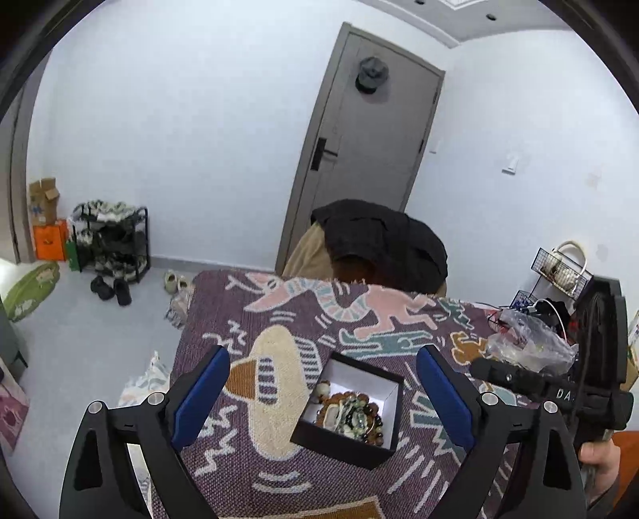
The vector from the black box near (346, 411) to the patterned cloth near (280, 319) has a length of 0.2 metres.
The vector from the spot at (467, 172) to the spot at (401, 329) has a length of 1.3 metres.
The vector from the spot at (411, 130) to the spot at (306, 96) has a length of 0.8 metres.
The vector from the spot at (464, 167) to the spot at (195, 192) has a length of 1.8 metres.
The patterned cloth near (280, 319) has a depth from the camera of 0.4 metres.
